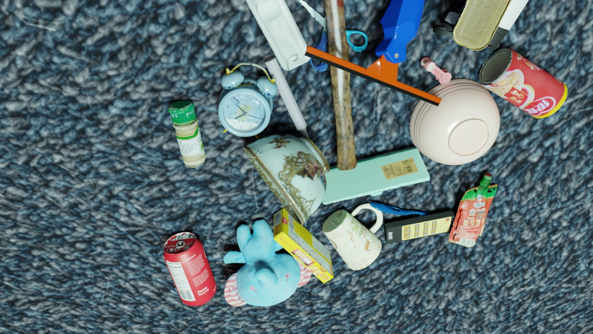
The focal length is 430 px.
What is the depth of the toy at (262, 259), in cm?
82.7
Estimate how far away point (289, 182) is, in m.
0.650
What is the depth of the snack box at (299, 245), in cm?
81.8
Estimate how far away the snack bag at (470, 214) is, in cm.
81.6
